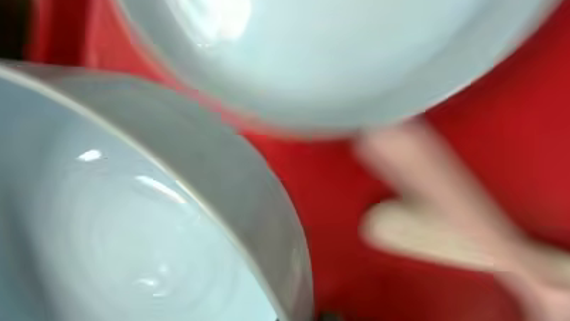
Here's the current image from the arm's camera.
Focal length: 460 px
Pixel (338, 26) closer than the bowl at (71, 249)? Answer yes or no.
No.
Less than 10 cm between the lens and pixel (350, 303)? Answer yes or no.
No.
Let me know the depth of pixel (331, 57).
18.7 cm.
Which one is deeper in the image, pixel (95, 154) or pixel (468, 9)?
Pixel (468, 9).
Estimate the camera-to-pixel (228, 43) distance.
19.6 cm.
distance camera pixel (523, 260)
17.6 cm.
